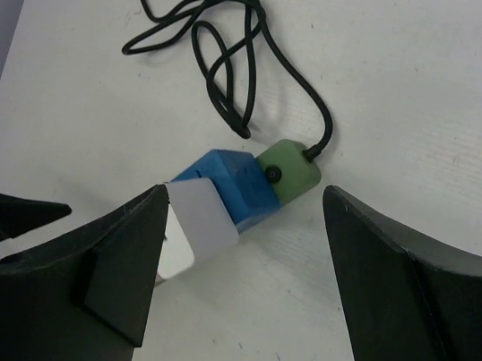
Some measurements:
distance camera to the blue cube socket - 26.6 cm
